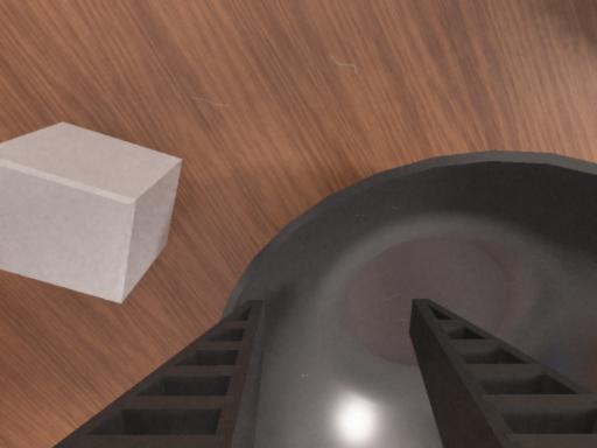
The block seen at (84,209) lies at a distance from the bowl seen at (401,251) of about 12.6 centimetres.
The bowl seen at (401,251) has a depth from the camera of 18.1 centimetres.
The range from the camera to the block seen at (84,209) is 13.1 centimetres.
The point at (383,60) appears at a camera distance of 15.2 centimetres.
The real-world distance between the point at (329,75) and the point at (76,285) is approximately 12.0 centimetres.
